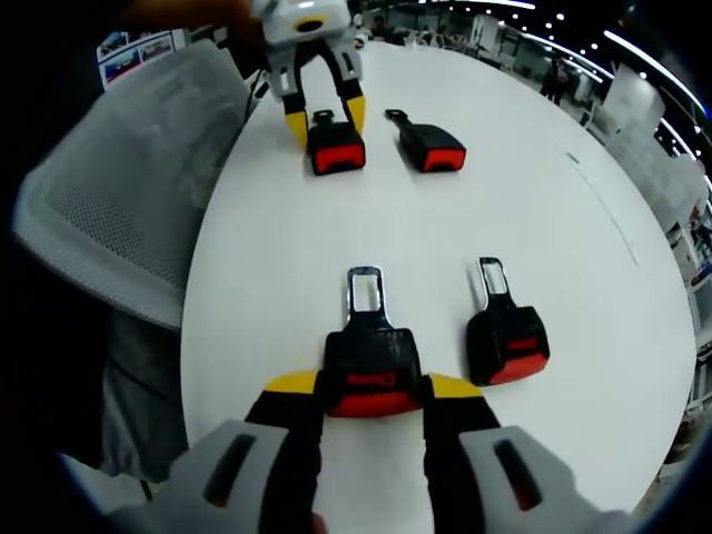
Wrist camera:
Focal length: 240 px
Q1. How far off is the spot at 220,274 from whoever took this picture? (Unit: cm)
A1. 15.3 cm.

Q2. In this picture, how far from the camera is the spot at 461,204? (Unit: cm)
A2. 19.4 cm.

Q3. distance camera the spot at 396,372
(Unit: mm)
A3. 107 mm.

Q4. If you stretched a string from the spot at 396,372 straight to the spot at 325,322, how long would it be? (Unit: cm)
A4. 5.5 cm.

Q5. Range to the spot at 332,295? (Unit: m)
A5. 0.149 m.

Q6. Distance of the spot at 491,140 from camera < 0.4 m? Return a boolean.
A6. True

